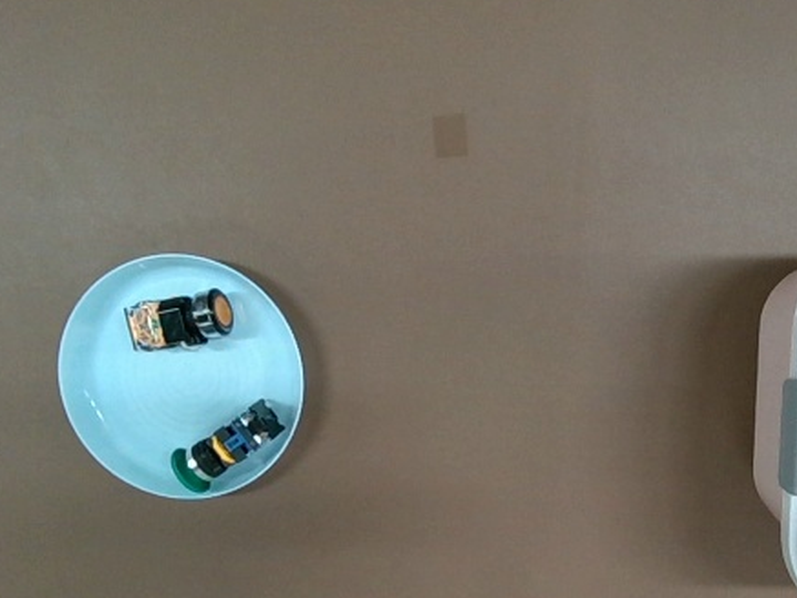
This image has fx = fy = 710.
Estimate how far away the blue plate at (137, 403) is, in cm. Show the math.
Real size ≈ 18.5 cm
Edges: (59, 377), (303, 377)
Size in pixels = 303 - 59 = 244 px
Depth = focal length × real size / size in pixels = 710 × 18.5 / 244 = 53.8 cm
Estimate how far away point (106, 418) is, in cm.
54.4
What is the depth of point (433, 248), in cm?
52.5
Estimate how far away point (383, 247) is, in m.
0.526
